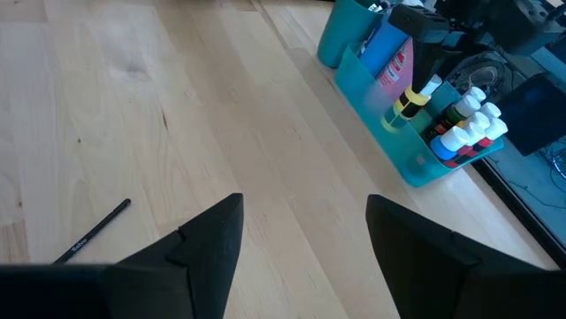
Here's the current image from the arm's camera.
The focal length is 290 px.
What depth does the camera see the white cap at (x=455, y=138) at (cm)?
Approximately 36.5 centimeters.

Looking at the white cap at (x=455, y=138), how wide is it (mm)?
It measures about 29 millimeters.

